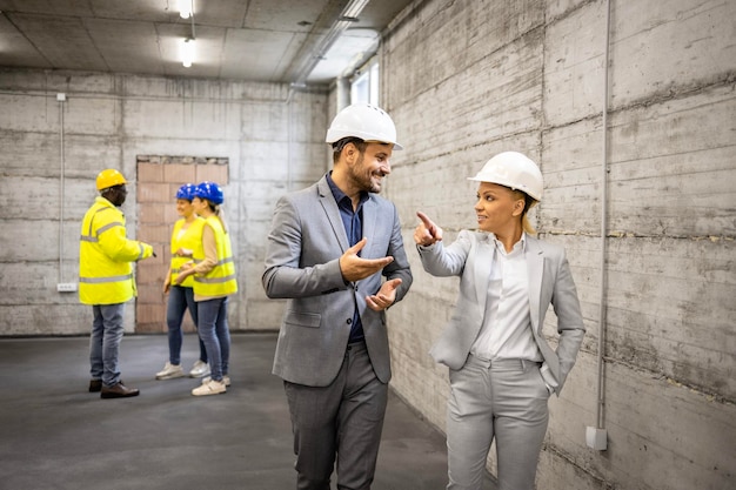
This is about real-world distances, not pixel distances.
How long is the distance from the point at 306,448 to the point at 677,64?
1.90m

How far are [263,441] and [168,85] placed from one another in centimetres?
560

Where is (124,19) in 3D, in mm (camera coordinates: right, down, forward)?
(-2194, -2030, 5973)

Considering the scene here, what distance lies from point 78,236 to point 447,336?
23.2 feet

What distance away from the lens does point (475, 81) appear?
4117 millimetres

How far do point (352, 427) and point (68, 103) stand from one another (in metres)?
7.31

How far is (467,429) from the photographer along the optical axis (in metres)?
2.28

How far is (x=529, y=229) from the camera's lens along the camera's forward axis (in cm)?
243

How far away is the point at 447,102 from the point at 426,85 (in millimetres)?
505

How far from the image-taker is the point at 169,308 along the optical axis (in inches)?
231

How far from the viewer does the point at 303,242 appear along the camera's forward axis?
2.32 metres

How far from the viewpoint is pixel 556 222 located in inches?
125

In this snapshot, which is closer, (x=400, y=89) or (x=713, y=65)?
(x=713, y=65)

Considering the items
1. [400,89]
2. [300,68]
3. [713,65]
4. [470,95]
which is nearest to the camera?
[713,65]

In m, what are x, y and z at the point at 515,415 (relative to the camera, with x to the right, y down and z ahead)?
(0.50, 0.57, 2.23)

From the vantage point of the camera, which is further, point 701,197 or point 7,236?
point 7,236

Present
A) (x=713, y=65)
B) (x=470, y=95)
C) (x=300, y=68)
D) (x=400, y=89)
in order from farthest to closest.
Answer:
(x=300, y=68), (x=400, y=89), (x=470, y=95), (x=713, y=65)

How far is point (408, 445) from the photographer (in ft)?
14.2

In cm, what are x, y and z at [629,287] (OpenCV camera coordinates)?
(103, 17, 262)

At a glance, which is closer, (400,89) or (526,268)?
(526,268)

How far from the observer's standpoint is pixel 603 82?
2.77 metres

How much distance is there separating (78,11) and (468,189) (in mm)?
3894

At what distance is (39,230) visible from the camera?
8.20 meters
